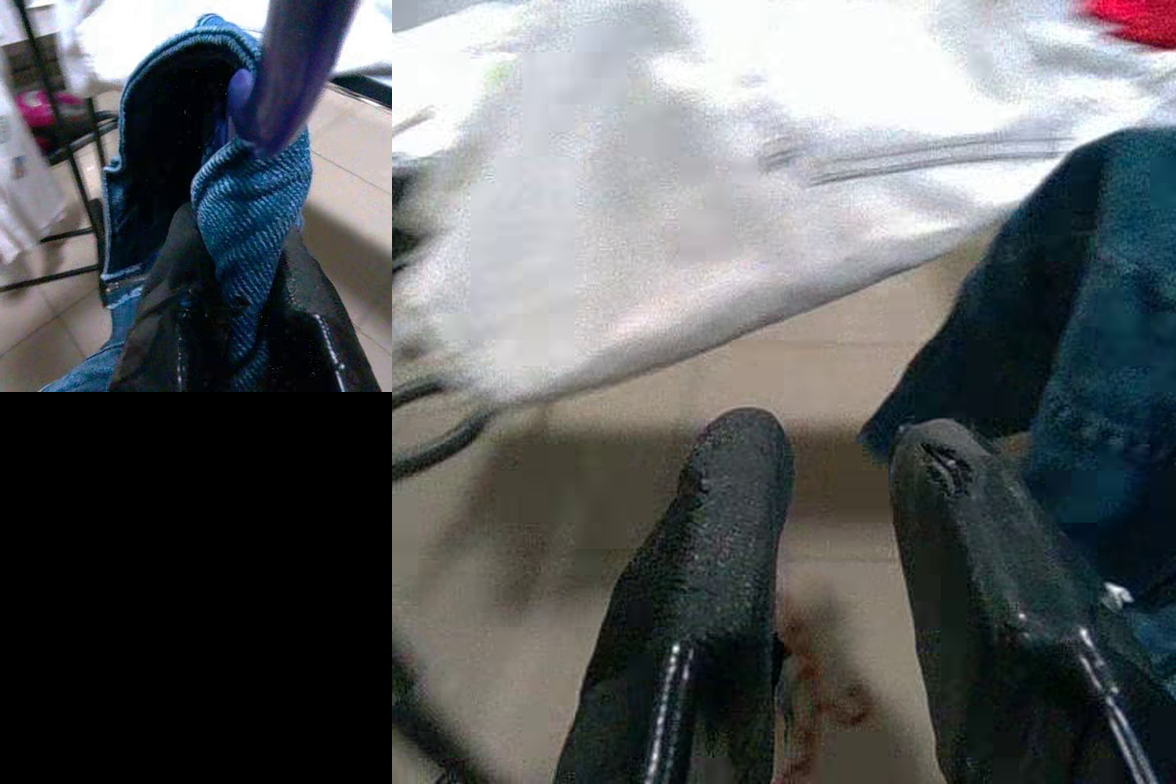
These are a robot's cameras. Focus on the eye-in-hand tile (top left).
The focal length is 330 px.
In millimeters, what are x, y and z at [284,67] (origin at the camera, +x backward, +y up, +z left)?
(-60, 24, -16)

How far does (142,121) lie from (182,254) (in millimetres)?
50

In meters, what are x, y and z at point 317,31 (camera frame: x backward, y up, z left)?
(-0.053, 0.027, -0.020)

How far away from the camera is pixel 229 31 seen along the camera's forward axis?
64 mm

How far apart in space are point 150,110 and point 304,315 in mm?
69

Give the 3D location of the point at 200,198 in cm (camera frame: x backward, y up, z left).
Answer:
(-6.5, 0.0, -0.1)

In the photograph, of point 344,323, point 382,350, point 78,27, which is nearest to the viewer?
point 344,323

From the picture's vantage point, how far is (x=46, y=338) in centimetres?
90.0

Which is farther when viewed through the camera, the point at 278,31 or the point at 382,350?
the point at 382,350

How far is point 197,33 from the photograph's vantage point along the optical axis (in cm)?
6.7

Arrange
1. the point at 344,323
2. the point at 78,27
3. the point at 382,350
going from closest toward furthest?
the point at 344,323, the point at 78,27, the point at 382,350

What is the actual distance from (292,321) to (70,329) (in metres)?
0.993

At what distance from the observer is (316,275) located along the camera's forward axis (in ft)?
0.200

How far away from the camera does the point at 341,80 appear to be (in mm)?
306

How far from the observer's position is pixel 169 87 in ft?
0.293

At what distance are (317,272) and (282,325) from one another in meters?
0.012

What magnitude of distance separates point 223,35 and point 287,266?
1.82 inches

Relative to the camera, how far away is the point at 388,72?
0.307 m

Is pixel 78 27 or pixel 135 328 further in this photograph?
pixel 78 27

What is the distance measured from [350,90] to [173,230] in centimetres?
29.5

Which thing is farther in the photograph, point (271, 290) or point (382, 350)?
point (382, 350)

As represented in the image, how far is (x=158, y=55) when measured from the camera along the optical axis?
7.7 centimetres

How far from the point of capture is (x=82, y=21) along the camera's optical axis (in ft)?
1.378
